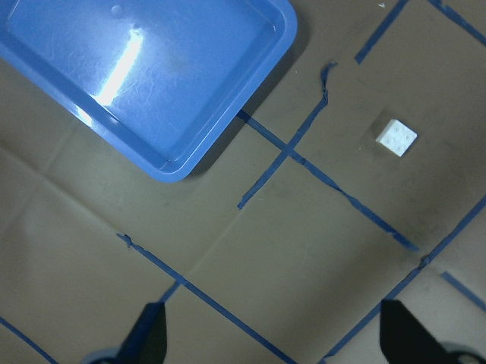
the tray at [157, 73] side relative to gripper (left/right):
left
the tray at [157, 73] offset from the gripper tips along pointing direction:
30.8 cm
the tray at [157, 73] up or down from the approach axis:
up
